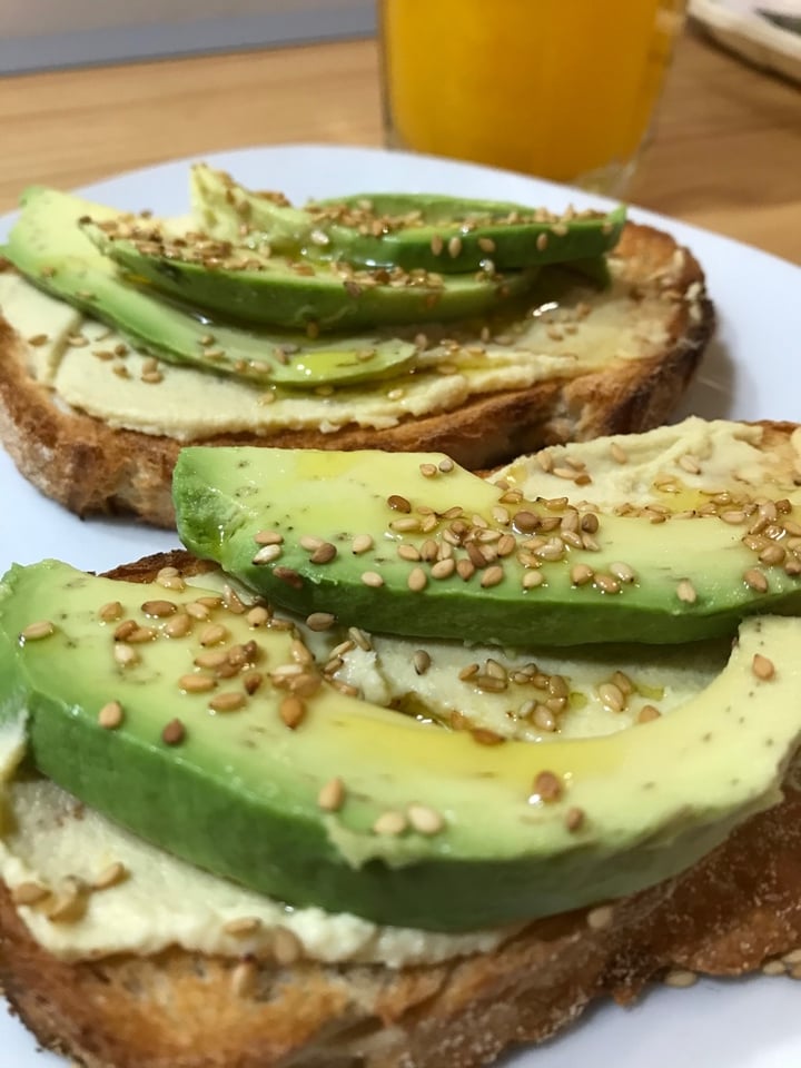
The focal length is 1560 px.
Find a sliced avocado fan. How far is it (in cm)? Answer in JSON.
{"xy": [402, 228], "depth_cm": 28.9}
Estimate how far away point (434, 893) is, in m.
0.194
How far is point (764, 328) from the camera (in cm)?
31.2
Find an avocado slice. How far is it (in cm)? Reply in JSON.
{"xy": [294, 284], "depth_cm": 26.9}
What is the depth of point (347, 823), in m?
0.191
